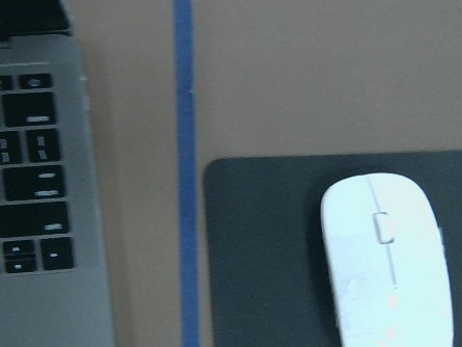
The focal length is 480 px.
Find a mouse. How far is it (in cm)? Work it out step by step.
Position in the image: (379, 227)
Opposite edges: (332, 288), (446, 270)
Size in the image = √((446 - 332)² + (288 - 270)²) = 115 px
Real size ≈ 6.1 cm
Distance from the camera = focal length × real size / size in the image = 480 × 6.1 / 115 = 25.5 cm
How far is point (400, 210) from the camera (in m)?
0.25
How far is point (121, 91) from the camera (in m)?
0.25
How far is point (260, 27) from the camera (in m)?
0.26
